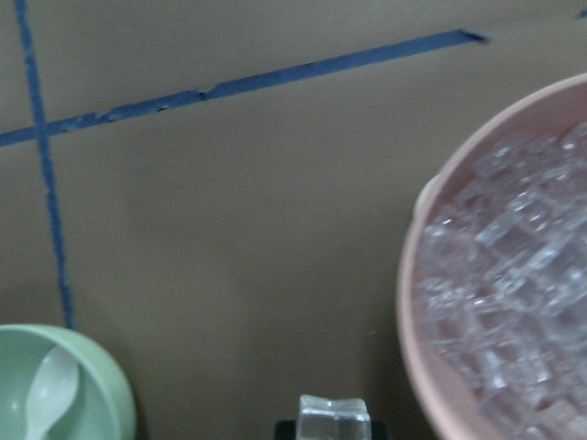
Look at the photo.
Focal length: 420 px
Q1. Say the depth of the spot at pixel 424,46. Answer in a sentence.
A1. Measured from the camera, the spot at pixel 424,46 is 280mm away.

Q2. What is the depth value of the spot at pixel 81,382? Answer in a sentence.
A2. The spot at pixel 81,382 has a depth from the camera of 299mm.

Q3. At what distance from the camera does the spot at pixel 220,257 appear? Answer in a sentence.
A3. The spot at pixel 220,257 appears at a camera distance of 298mm.

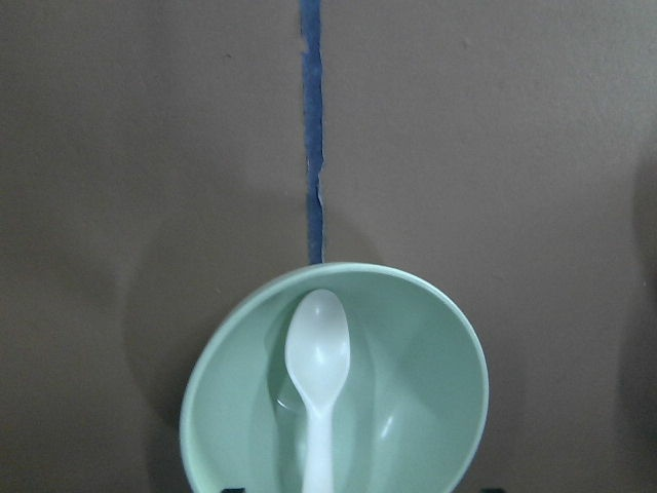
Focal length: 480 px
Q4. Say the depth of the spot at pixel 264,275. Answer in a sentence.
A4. Measured from the camera, the spot at pixel 264,275 is 236mm away.

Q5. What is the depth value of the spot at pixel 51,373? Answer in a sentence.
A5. The spot at pixel 51,373 has a depth from the camera of 219mm.

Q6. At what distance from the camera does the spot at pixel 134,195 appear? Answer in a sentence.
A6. The spot at pixel 134,195 appears at a camera distance of 213mm.

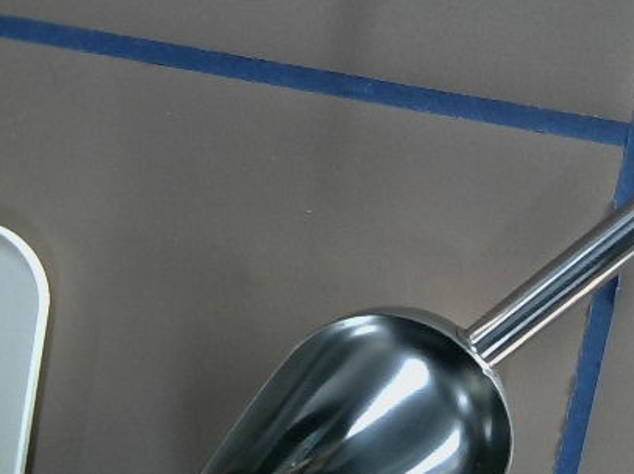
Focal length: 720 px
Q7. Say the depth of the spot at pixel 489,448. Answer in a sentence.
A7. Measured from the camera, the spot at pixel 489,448 is 272mm away.

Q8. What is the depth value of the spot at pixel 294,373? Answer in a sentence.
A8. The spot at pixel 294,373 has a depth from the camera of 291mm.

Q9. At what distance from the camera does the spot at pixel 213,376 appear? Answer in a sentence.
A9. The spot at pixel 213,376 appears at a camera distance of 332mm.

